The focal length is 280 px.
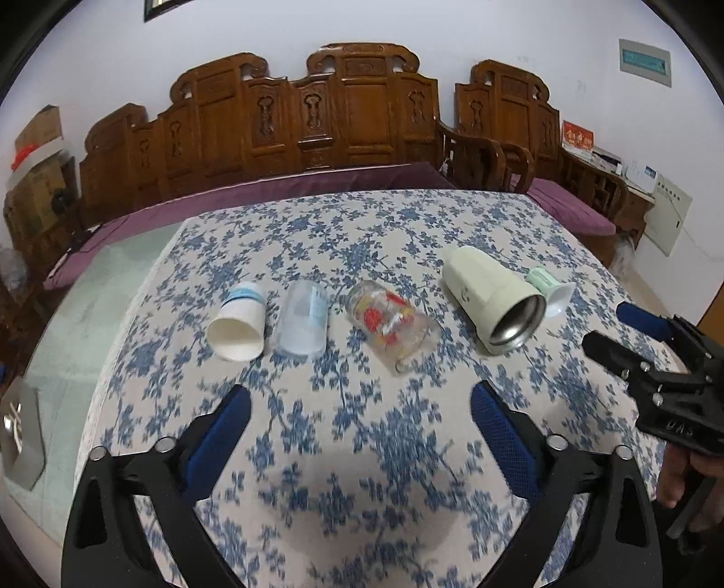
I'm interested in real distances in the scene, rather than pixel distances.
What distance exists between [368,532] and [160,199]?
1618 mm

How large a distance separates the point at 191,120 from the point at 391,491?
1569mm

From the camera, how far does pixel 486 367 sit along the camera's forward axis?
0.300 meters

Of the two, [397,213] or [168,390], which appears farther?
[397,213]

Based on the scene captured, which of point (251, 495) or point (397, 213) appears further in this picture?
point (397, 213)

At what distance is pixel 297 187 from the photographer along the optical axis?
101.3cm

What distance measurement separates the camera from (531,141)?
3.753 ft

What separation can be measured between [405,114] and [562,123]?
3.376 feet

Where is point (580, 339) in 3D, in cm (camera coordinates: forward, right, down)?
(31.9, 32.8, 4.9)

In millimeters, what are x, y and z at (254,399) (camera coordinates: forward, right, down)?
(277, -117, 101)

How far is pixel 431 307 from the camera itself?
0.370 m

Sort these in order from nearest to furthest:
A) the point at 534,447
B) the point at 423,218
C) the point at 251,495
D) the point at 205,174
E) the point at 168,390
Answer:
the point at 534,447 < the point at 251,495 < the point at 168,390 < the point at 423,218 < the point at 205,174

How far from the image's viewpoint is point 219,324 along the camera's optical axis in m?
0.282

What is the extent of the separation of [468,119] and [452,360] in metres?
1.362

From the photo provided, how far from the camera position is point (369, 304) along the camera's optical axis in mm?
304

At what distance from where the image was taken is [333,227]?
1.752 ft

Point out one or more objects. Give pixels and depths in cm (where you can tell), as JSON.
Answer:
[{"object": "flowered tablecloth", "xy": [362, 452], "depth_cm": 23.7}, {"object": "tumbler", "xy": [493, 301], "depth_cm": 27.6}, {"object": "printed glass", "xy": [389, 326]}, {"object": "paper cup", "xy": [238, 327], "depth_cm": 28.7}]

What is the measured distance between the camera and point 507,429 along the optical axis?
8.1cm
